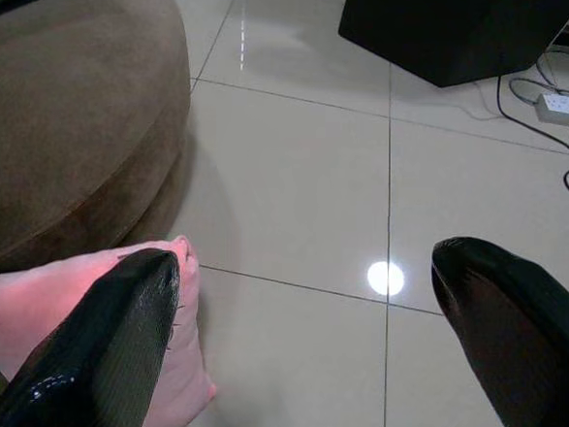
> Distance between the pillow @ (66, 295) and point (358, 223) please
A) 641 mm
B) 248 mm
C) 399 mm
A
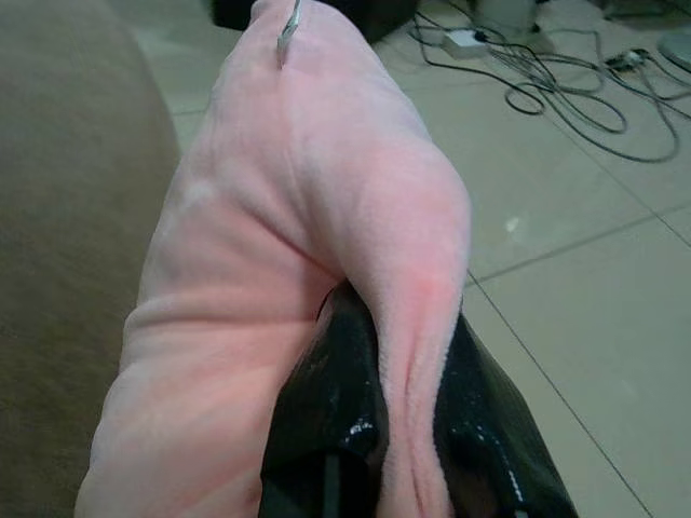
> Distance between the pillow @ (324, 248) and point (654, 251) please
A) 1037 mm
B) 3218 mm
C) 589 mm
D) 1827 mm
A
